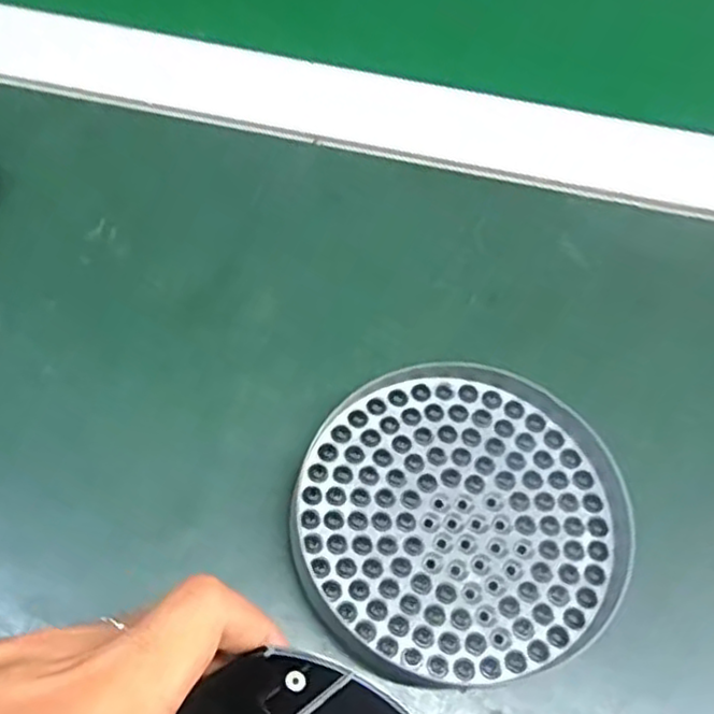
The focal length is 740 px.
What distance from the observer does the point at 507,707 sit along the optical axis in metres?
0.256

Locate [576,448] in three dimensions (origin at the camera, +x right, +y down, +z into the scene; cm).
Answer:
(7.8, 3.7, 29.5)

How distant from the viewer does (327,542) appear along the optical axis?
0.844 feet

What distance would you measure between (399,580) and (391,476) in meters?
0.038

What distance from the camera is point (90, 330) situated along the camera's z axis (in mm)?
293

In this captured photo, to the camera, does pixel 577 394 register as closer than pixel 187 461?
No

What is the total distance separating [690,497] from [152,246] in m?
0.233

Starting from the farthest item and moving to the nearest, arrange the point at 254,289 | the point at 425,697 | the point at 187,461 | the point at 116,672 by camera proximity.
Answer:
the point at 254,289 → the point at 187,461 → the point at 425,697 → the point at 116,672

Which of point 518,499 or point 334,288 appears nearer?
point 518,499

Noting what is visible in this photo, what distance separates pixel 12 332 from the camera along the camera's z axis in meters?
0.282

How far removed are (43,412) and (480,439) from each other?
0.166 metres

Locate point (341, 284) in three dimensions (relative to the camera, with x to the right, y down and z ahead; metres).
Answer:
(-0.009, -0.027, 0.319)

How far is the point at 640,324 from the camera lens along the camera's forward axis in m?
0.343

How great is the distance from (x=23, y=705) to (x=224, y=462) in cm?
14.4

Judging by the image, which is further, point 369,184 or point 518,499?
point 369,184

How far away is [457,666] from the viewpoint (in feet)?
0.810

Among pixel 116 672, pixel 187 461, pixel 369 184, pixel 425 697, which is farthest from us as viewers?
pixel 369 184

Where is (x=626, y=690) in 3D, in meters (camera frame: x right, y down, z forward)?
(0.094, 0.119, 0.269)

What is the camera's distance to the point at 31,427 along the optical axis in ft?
0.880

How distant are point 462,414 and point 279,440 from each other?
6.8 centimetres

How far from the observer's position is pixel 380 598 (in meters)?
0.252

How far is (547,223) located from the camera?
35.7cm

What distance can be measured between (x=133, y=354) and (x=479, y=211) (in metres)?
0.160
